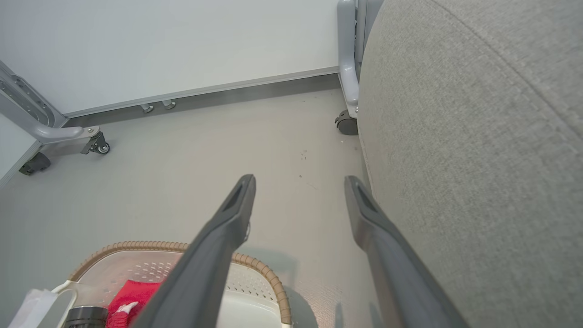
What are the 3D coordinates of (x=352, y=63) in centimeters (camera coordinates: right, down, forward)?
(16.0, -32.0, 59.7)

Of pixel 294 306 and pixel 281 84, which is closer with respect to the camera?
pixel 294 306

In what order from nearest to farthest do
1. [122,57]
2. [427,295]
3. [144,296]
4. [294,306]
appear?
[427,295] → [144,296] → [294,306] → [122,57]

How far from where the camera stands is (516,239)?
0.096 meters

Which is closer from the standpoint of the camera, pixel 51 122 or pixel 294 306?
pixel 294 306

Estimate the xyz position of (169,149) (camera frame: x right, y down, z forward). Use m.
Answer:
(-0.379, -0.097, 0.664)

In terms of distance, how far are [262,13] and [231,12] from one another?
0.242ft

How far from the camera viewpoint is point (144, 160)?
653mm

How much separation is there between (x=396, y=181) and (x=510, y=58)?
118mm

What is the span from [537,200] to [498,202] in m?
0.016

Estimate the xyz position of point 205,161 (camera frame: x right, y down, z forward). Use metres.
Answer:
(-0.243, -0.053, 0.608)

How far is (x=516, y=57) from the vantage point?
4.55 inches

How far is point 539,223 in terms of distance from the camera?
0.291ft

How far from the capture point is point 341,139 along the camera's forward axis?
0.574 meters

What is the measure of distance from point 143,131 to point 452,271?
0.891m

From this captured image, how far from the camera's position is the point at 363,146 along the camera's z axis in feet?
1.179

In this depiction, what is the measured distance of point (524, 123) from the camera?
0.103 meters

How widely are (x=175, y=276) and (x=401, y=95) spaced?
21.9cm

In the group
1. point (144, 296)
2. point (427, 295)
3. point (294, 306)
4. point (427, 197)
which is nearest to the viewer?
point (427, 295)

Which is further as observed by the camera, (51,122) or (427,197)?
(51,122)

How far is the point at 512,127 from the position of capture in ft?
0.351

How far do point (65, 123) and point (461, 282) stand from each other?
45.88 inches

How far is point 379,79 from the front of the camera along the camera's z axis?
0.255 meters
